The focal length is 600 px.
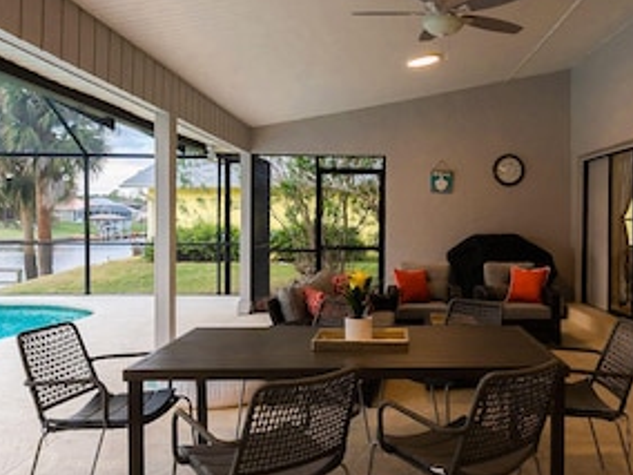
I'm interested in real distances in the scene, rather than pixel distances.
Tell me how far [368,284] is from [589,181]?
128 inches

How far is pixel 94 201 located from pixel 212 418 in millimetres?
7316

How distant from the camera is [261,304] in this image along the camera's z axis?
28.5 ft

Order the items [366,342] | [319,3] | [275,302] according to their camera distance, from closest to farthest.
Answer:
[366,342] < [319,3] < [275,302]

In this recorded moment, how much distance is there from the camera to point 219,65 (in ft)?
17.6

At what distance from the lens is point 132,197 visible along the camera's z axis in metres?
11.0

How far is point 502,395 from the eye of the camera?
6.85ft

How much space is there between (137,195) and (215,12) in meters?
7.40

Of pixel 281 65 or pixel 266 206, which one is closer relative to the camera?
pixel 281 65

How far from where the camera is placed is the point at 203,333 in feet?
10.9

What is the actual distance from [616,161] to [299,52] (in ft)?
13.1

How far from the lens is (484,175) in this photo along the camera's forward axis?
8.04 m

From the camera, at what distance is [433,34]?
160 inches

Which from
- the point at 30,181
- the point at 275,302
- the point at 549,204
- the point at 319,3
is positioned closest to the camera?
the point at 319,3

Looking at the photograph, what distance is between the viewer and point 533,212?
793 cm

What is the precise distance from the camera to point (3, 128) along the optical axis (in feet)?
35.5

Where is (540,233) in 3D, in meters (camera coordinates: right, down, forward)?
(3.12, -0.06, 7.92)

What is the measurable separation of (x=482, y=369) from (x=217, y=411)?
7.99ft

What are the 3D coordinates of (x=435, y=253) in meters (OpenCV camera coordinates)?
(1.70, 0.21, 8.24)

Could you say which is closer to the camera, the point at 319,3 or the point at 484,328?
the point at 484,328

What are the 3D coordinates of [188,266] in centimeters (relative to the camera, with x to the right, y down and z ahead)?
(-199, 45, 1039)

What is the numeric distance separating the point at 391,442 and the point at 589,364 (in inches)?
135

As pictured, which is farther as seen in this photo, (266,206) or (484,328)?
(266,206)
